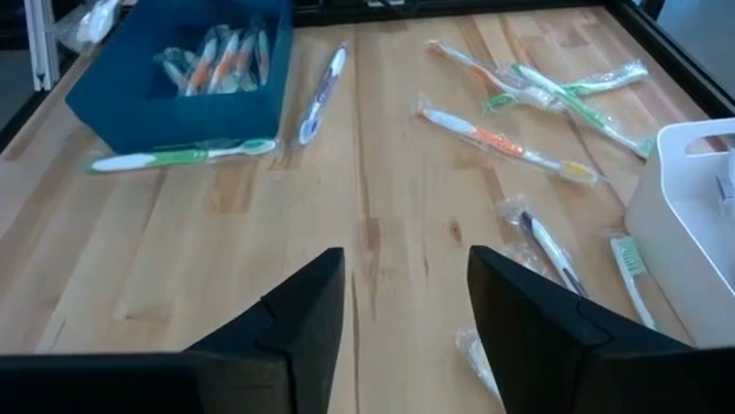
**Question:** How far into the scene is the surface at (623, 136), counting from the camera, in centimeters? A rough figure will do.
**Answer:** Maybe 39 centimeters.

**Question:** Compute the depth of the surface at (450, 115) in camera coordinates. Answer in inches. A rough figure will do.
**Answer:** Maybe 17 inches.

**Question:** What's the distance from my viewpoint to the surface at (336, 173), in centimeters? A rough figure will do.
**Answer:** Estimated at 38 centimeters.

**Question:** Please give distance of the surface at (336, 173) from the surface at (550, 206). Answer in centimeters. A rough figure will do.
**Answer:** That's roughly 19 centimeters.

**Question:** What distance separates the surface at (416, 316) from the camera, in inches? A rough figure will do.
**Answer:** Roughly 11 inches.

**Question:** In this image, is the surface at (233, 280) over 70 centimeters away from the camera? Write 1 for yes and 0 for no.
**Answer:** 0

